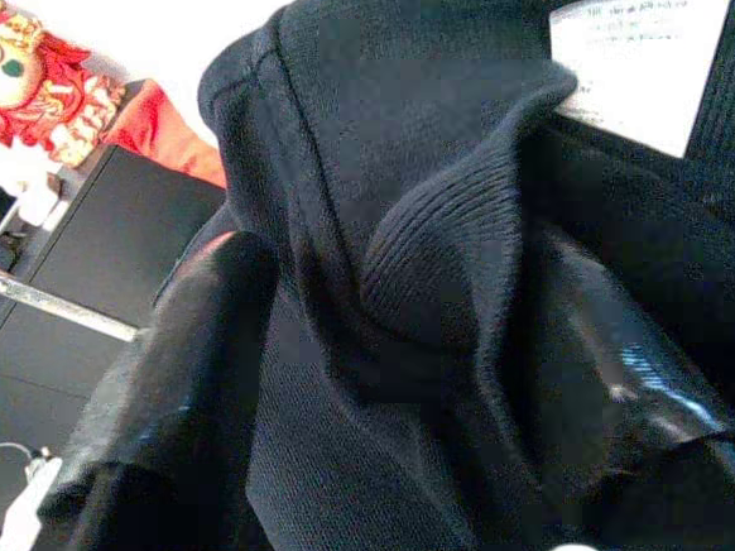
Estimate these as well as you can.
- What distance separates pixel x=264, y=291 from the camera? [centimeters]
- roughly 9.0 cm
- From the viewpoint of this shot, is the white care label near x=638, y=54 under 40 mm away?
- no
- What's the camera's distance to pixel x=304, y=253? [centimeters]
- roughly 10.5 cm
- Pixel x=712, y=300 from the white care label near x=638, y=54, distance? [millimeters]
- roughly 45 mm
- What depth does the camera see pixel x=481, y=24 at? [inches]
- roughly 3.9 in
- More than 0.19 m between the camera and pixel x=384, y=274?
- no
